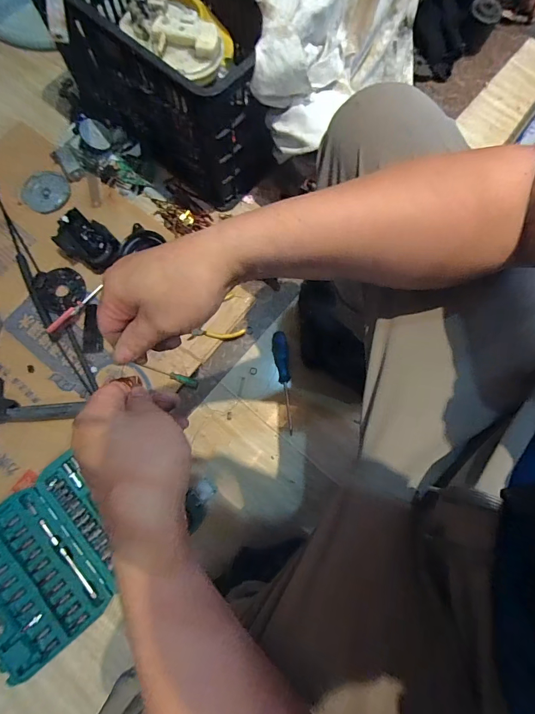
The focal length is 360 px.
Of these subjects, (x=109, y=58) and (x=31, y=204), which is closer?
(x=109, y=58)

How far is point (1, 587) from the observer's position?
2.056 ft

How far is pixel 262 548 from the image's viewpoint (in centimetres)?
63.8

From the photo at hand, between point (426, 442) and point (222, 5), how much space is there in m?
1.050

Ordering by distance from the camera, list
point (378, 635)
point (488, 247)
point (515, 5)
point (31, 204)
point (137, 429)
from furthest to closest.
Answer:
1. point (515, 5)
2. point (31, 204)
3. point (378, 635)
4. point (488, 247)
5. point (137, 429)

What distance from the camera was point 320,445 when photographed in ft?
2.267

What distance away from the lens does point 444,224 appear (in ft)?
0.819

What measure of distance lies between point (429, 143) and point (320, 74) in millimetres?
406

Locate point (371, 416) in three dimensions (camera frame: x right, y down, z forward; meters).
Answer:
(0.103, 0.058, 0.360)

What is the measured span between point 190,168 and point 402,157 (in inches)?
22.07

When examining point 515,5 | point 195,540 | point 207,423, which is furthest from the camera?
point 515,5

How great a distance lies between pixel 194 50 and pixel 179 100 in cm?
7.4

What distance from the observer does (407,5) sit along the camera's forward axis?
74.6 cm

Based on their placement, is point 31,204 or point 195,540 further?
point 31,204

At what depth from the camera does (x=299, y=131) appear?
1.998ft

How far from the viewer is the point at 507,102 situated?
0.909 meters

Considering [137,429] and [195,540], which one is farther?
[195,540]

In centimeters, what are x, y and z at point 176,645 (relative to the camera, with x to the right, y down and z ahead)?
(-4.6, 14.7, 18.6)

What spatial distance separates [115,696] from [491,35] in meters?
1.411

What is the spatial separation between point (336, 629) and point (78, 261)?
2.455 ft

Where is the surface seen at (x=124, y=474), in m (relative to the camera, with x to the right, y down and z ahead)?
(-0.080, 0.066, 0.205)

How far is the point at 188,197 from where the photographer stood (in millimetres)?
810

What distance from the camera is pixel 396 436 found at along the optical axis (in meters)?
0.354
